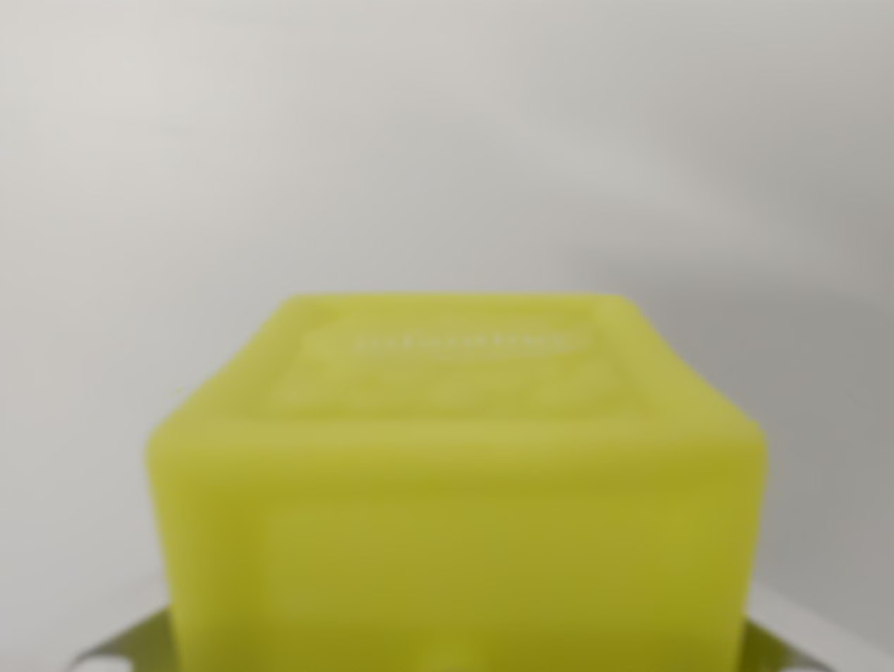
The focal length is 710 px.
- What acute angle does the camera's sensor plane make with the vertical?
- 74°
